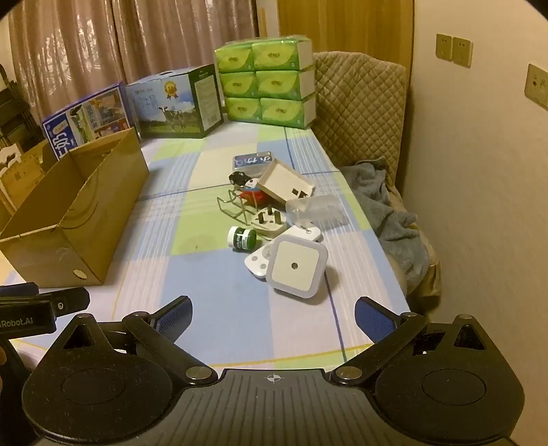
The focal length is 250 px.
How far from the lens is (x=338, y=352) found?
25.1cm

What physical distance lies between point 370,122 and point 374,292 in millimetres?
734

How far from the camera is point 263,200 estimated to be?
42.0 centimetres

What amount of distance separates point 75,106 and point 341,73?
83.5 centimetres

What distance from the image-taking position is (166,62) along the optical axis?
1.268 m

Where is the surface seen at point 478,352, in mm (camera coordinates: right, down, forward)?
(60, 34, 51)

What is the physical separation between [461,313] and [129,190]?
3.479 feet

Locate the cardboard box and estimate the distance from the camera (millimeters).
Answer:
[74, 209], 281 millimeters

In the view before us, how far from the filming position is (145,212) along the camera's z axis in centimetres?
46.1

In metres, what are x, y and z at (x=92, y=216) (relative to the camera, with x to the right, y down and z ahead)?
(-0.284, -0.032, 0.330)

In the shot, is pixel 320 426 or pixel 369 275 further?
pixel 369 275

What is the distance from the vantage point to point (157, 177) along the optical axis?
0.553m

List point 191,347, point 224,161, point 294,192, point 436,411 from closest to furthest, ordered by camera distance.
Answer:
point 436,411, point 191,347, point 294,192, point 224,161

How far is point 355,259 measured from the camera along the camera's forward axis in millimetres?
340

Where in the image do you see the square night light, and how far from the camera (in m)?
(297, 268), 0.290 m

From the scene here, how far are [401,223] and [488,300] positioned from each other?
39.5cm

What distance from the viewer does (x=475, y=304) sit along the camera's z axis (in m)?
0.629

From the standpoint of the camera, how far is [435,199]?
80.7 centimetres

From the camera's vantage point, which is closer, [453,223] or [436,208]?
[453,223]
